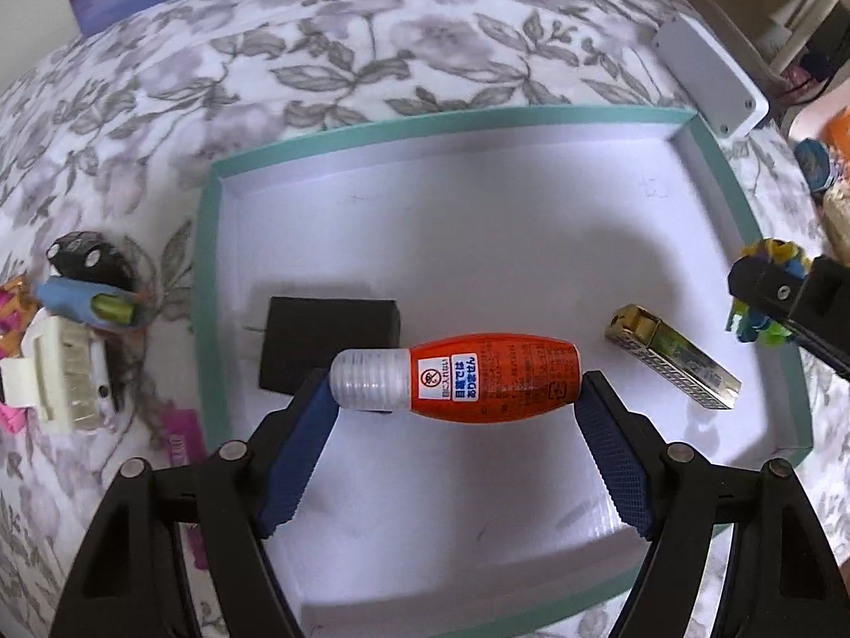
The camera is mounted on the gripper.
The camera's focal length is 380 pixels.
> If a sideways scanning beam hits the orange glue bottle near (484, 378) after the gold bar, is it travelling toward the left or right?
Left.
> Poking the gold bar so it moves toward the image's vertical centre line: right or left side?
Right.
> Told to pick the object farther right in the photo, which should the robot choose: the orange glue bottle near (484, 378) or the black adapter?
The orange glue bottle.
